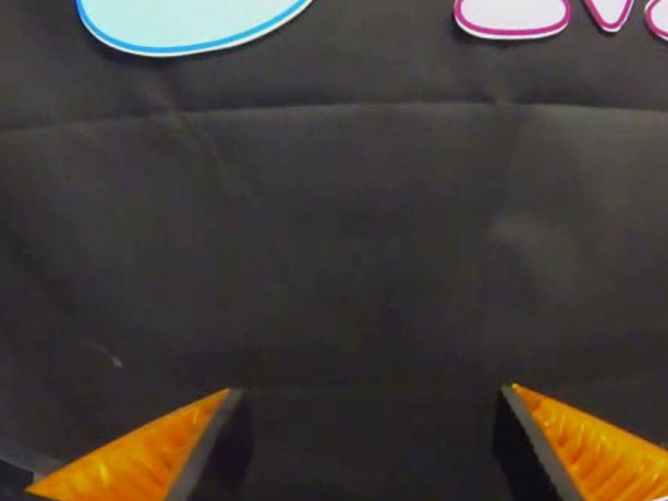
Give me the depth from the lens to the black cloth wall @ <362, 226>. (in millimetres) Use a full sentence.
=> The black cloth wall @ <362, 226> is at a depth of 491 millimetres.
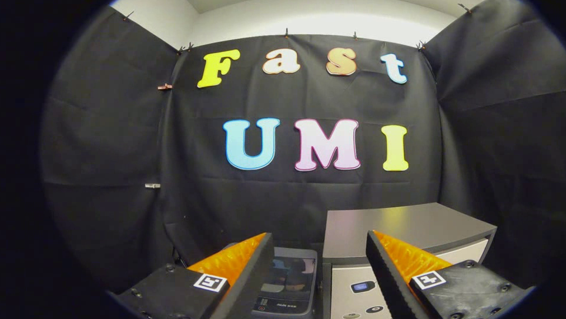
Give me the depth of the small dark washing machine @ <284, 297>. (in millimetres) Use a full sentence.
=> The small dark washing machine @ <284, 297> is at a depth of 405 millimetres.
